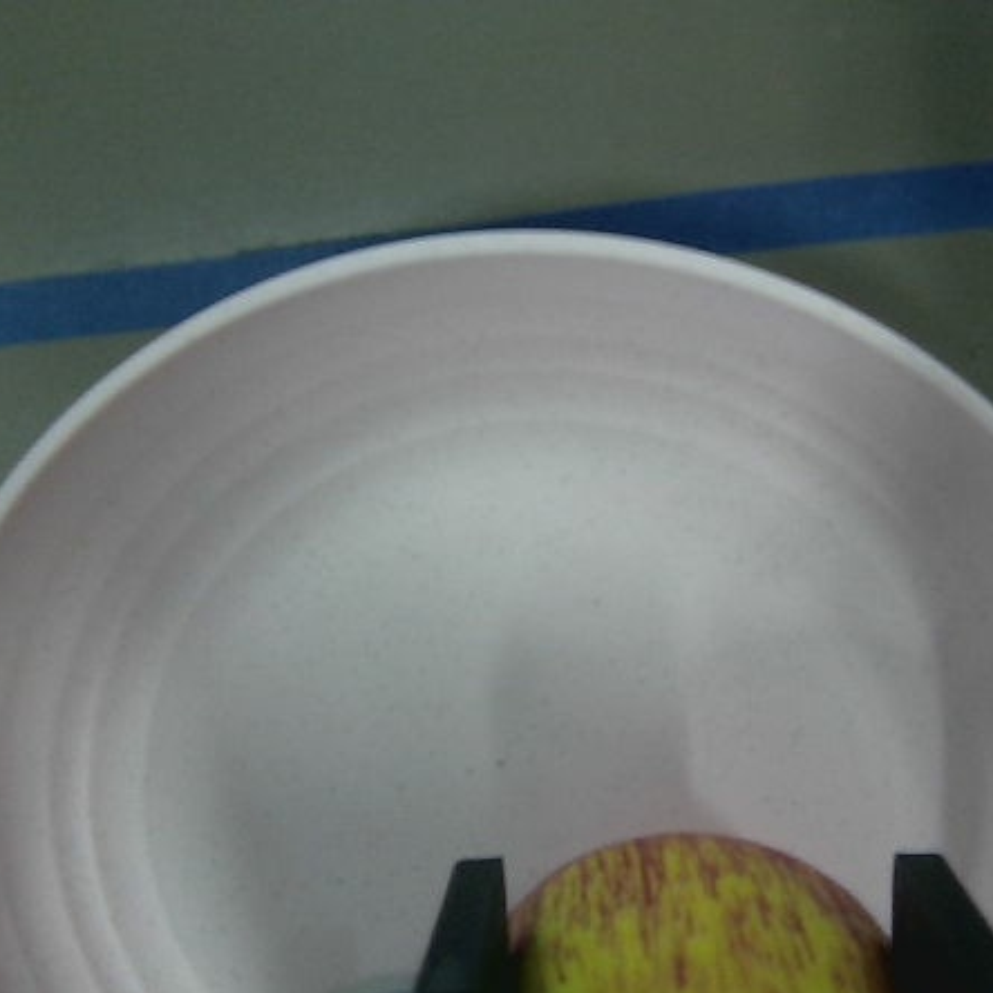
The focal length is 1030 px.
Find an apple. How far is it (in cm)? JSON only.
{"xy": [676, 951], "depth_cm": 12.7}
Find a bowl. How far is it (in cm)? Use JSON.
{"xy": [531, 549], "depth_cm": 17.1}
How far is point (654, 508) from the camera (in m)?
0.17
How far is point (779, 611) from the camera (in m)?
0.17
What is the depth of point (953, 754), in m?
0.17
